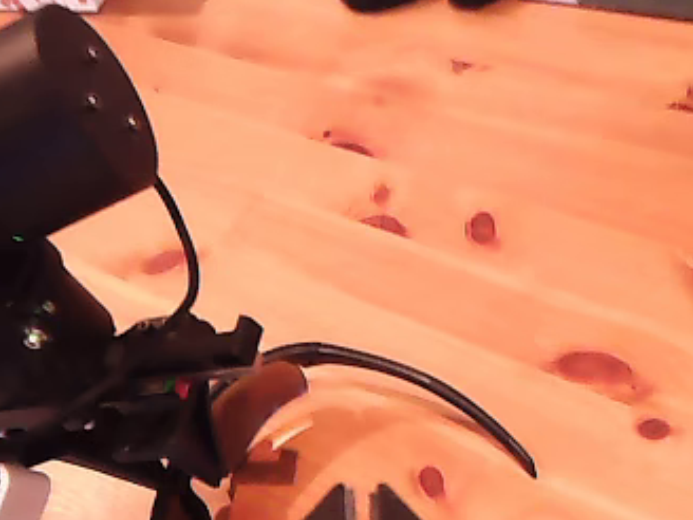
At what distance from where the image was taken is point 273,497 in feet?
1.47

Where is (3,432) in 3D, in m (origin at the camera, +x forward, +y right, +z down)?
(0.330, -0.119, 0.060)

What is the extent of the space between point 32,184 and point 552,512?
0.860ft

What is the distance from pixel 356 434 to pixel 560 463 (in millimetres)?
98

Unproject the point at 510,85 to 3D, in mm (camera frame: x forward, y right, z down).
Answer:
(591, 100, -106)

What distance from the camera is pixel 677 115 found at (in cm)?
54.2

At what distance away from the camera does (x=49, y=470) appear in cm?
48.8

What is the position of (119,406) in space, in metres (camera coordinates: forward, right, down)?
(0.346, -0.083, 0.054)

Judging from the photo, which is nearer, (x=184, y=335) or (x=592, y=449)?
(x=184, y=335)

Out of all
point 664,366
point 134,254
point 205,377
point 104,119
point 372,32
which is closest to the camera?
point 104,119

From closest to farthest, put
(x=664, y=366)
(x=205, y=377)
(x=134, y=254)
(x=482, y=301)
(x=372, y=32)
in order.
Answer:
(x=205, y=377), (x=664, y=366), (x=482, y=301), (x=134, y=254), (x=372, y=32)

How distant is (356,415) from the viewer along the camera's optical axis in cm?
46.7

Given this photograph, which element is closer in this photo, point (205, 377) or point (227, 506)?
point (205, 377)

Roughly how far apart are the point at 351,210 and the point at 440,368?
0.13 meters

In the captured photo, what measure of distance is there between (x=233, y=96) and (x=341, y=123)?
3.46 inches

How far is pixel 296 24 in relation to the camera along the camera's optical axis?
68.4 cm

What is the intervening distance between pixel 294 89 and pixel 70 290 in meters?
0.33

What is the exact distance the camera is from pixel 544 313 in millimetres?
480

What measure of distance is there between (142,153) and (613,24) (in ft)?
1.31

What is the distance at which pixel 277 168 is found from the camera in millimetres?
595

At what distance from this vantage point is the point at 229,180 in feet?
1.97

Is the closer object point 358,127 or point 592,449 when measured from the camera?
point 592,449

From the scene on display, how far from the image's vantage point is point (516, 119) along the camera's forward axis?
1.876ft
